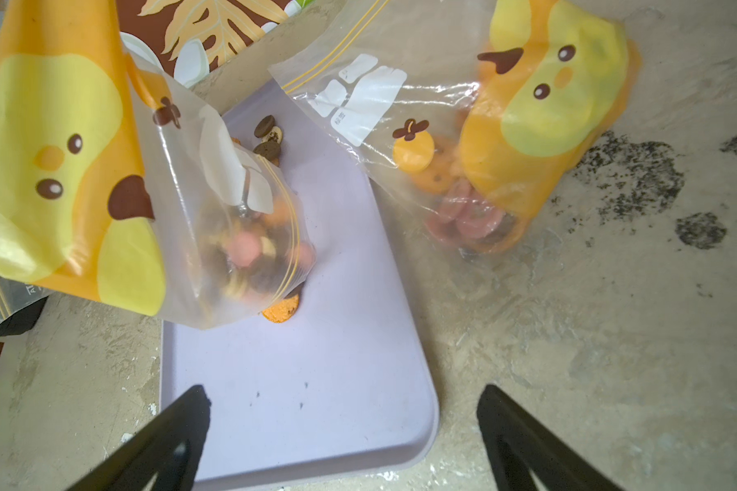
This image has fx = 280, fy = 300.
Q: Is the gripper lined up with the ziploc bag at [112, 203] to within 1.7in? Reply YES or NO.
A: NO
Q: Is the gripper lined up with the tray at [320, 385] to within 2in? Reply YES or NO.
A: NO
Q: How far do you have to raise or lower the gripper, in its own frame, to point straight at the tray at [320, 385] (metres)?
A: 0.102m down.
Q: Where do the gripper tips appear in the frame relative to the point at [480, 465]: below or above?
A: Above.
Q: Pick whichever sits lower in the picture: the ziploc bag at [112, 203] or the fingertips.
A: The fingertips.
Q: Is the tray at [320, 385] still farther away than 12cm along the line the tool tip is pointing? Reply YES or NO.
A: NO
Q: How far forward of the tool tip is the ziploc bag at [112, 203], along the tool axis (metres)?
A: 0.041m forward.
